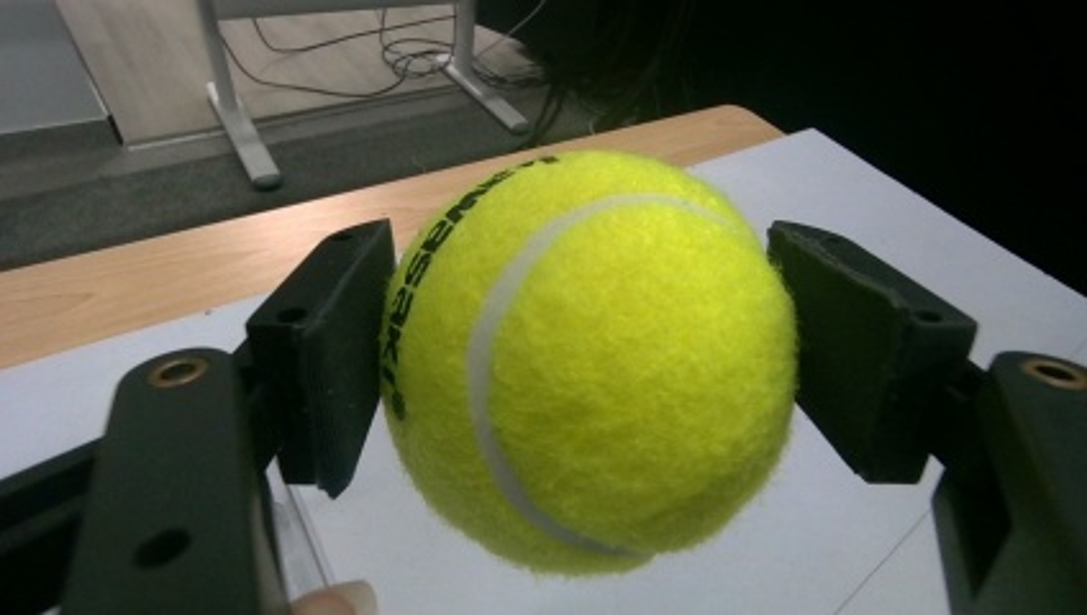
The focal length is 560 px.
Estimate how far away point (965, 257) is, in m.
0.482
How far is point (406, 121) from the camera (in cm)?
179.7
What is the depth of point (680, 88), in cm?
154.9
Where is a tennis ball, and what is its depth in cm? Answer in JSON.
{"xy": [590, 326], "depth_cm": 5.9}
